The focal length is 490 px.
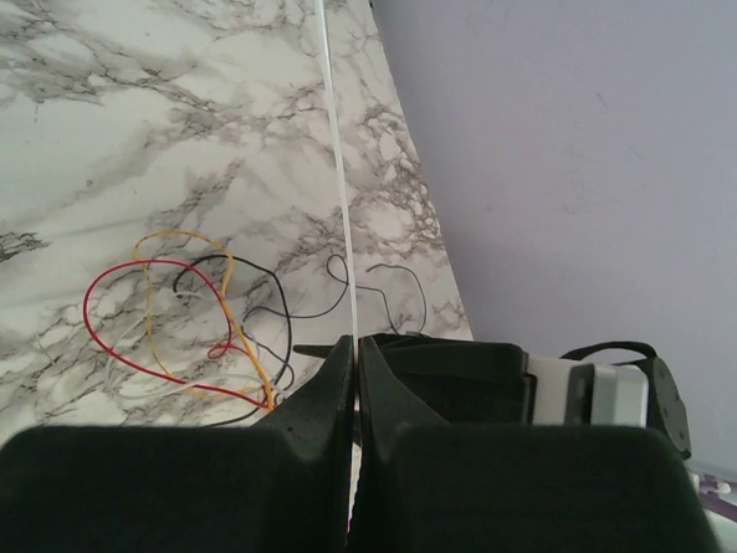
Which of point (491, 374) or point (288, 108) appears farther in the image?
point (288, 108)

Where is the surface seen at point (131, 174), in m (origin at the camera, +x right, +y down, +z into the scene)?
(-0.182, -0.078, 0.371)

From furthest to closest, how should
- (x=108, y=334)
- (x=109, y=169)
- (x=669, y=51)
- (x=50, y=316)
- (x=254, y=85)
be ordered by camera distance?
(x=669, y=51) → (x=254, y=85) → (x=109, y=169) → (x=108, y=334) → (x=50, y=316)

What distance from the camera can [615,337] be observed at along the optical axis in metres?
0.745

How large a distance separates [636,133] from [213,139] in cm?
56.3

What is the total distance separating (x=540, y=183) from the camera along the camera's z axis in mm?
754

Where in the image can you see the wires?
[229, 324]

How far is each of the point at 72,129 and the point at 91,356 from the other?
161 mm

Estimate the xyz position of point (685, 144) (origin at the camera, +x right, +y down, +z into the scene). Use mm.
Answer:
(417, -173, 642)

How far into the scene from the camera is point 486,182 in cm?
79.8

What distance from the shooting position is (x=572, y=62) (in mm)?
692

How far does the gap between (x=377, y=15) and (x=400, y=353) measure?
74.2 cm

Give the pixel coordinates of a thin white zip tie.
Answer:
(339,170)

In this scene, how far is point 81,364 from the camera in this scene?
1.029ft

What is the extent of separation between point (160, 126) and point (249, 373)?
221 millimetres

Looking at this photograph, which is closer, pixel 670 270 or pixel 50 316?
pixel 50 316

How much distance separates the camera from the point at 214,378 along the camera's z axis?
391 millimetres

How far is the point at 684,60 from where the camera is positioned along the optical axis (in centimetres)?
62.2

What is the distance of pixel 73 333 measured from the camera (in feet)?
1.031
